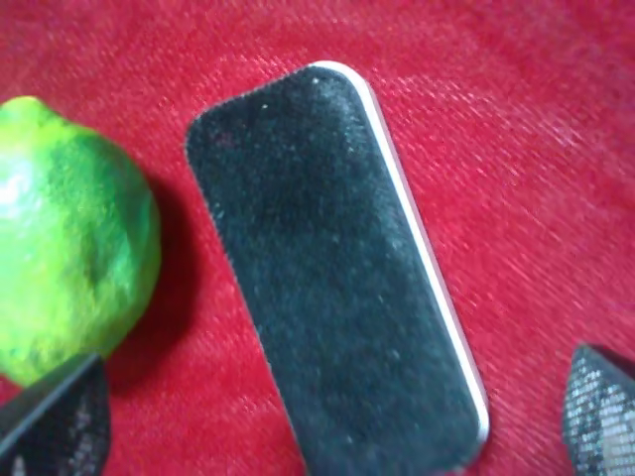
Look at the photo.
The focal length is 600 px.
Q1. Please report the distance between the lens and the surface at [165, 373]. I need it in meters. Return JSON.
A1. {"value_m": 0.218}

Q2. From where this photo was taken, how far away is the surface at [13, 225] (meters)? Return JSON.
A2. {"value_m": 0.156}

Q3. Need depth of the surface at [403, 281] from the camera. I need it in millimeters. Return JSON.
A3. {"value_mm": 170}

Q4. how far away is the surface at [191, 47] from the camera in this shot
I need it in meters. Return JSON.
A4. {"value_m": 0.200}

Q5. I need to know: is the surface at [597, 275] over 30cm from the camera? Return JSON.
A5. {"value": false}

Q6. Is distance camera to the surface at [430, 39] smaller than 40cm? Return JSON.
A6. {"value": true}

